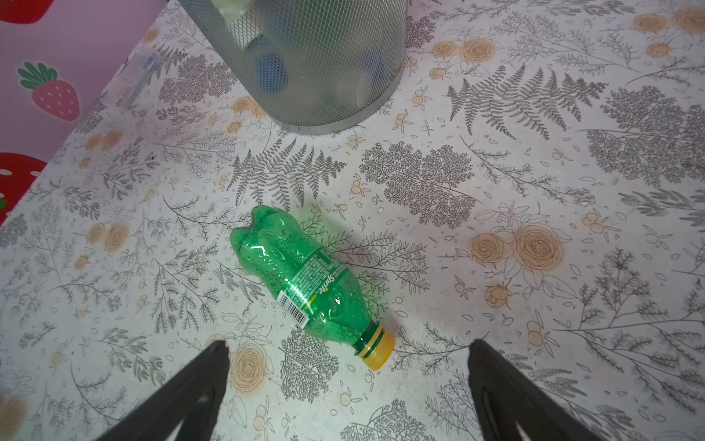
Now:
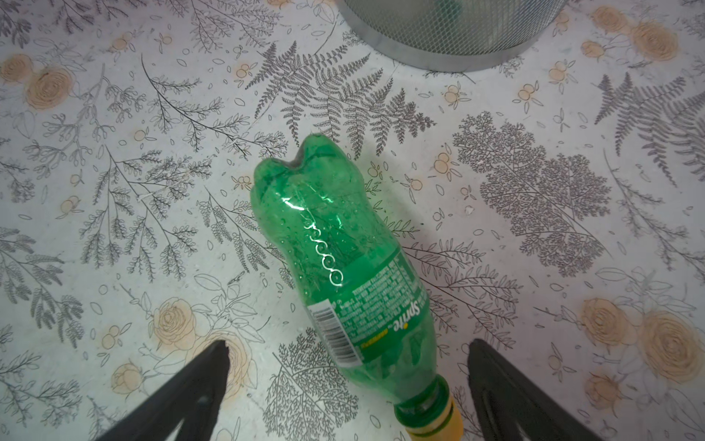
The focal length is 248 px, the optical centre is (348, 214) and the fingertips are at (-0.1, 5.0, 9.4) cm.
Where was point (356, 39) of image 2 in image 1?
[286, 132]
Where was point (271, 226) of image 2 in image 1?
[247, 265]
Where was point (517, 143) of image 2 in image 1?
[401, 155]
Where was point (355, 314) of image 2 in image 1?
[296, 292]
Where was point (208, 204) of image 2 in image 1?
[220, 269]
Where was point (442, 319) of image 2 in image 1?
[379, 286]
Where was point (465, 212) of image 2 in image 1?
[378, 212]
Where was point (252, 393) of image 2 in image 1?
[271, 377]
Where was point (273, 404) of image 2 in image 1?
[286, 379]
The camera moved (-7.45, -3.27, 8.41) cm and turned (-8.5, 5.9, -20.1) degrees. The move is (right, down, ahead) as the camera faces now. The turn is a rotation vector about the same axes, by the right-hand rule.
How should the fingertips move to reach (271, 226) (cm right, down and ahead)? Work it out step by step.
Same point in image 1: (247, 265)
Lens distortion: small
Corrected for the turn = (247, 265) rotated by (8.5, -5.9, 20.1) degrees = (212, 186)
Parallax in x = 212 - 271 = -59 px
Pixels from centre = 212 - 348 = -136 px
Depth = (focal length * move right - pixels from centre * move ahead) / parallax = (248 * (-7.45) - (-136) * 8.41) / (-59) = (-1847.6 - (-1143.76)) / (-59) = -703.84 / (-59) = 11.9 cm
Right of the camera = (x - centre x) * depth / focal length = (271 - 348) * 11.9 / 248 = -3.7 cm
Down from the camera = (y - centre y) * depth / focal length = (226 - 214) * 11.9 / 248 = 0.6 cm
Offset = (right, down, depth) - fingertips = (-3.7, 0.6, 11.9) - (-0.1, 5.0, 9.4) = (-3.6, -4.4, 2.5) cm
Between the fingers? no
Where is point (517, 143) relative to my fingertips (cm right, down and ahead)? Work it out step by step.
Same point in image 1: (401, 155)
Lens distortion: small
Corrected for the turn = (401, 155) rotated by (8.5, -5.9, 20.1) degrees = (401, 135)
Parallax in x = 401 - 517 = -116 px
Pixels from centre = 401 - 348 = 53 px
Depth = (focal length * move right - pixels from centre * move ahead) / parallax = (248 * (-7.45) - 53 * 8.41) / (-116) = (-1847.6 - 445.73) / (-116) = -2293.33 / (-116) = 19.8 cm
Right of the camera ~ 13.5 cm
Down from the camera ~ -5.3 cm
Offset = (right, down, depth) - fingertips = (13.5, -5.3, 19.8) - (-0.1, 5.0, 9.4) = (13.6, -10.3, 10.4) cm
Between the fingers? no
